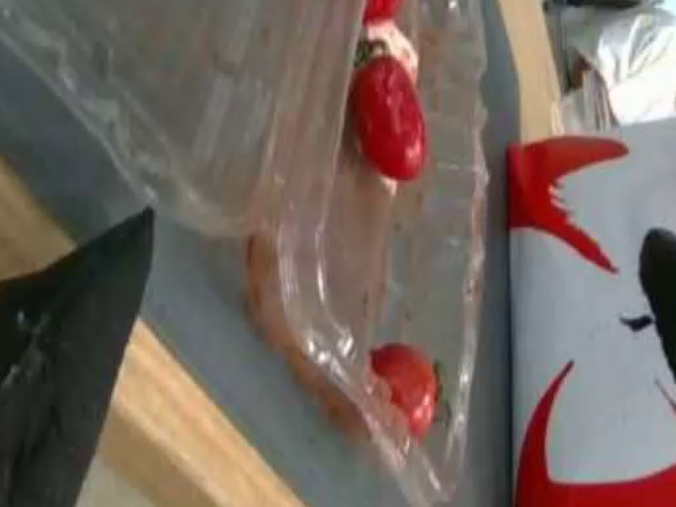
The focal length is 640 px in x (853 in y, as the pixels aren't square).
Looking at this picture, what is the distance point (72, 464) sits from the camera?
0.310ft

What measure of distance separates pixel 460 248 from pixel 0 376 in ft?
0.555

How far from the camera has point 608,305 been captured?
356mm

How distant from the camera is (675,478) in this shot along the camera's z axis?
0.304 m

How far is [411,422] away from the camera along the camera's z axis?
18.7 centimetres

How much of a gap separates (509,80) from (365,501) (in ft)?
1.247

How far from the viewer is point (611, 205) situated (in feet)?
1.268

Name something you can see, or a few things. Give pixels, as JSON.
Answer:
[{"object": "tray", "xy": [268, 39]}]

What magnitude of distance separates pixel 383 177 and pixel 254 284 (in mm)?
77

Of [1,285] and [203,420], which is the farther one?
[203,420]

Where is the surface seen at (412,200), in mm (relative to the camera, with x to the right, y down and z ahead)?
(27, -15, 234)

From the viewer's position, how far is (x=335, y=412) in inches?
7.68

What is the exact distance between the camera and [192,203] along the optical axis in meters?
0.141

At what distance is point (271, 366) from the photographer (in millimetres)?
171

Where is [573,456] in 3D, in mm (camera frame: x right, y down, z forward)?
(126, 82, 338)

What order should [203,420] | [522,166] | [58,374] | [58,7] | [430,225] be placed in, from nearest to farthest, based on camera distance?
[58,374] < [58,7] < [203,420] < [430,225] < [522,166]

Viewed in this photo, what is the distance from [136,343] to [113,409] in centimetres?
1.1

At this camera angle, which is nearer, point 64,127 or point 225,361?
point 64,127
